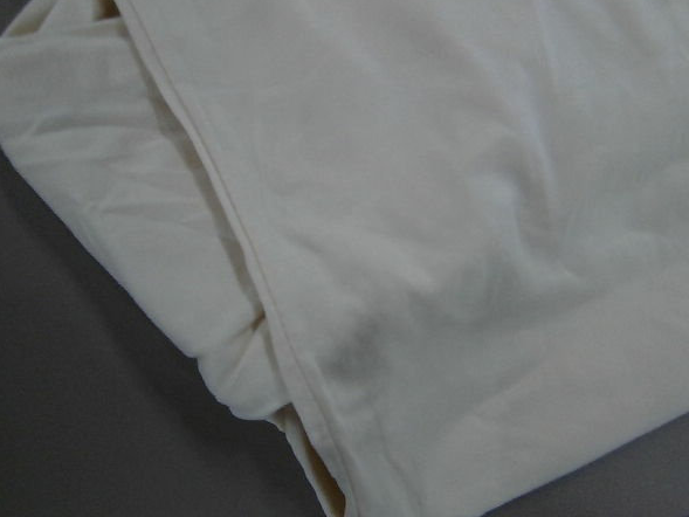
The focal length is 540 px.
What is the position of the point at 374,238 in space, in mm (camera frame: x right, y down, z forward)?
(11, -7, 189)

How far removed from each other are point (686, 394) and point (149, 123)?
0.735 ft

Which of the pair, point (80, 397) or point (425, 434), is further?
point (425, 434)

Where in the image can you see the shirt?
(447,208)

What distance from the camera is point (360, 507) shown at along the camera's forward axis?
0.18 meters

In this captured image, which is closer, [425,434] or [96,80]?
[96,80]

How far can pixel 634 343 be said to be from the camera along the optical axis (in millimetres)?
215

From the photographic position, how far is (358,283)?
0.18 metres

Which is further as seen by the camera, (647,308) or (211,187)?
(647,308)

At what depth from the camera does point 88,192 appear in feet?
0.57

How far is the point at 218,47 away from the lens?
0.18 meters

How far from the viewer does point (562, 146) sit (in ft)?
0.68

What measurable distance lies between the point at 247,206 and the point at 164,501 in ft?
0.33

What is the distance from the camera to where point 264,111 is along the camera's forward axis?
0.613 ft

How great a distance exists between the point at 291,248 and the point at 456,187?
0.06m

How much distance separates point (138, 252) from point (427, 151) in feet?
0.34

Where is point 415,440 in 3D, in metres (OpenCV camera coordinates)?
(0.026, 0.066, 0.198)

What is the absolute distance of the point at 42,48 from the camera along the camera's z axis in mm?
170
